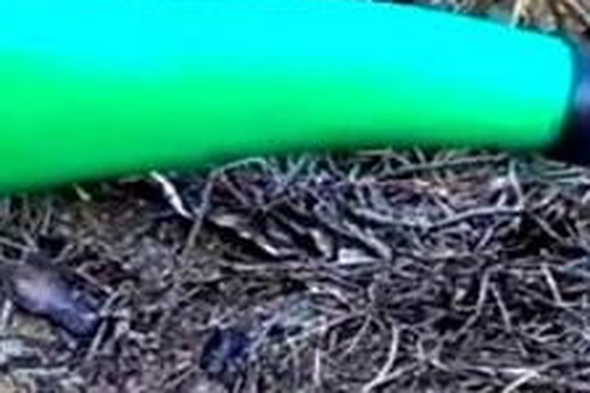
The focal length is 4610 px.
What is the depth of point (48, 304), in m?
1.308
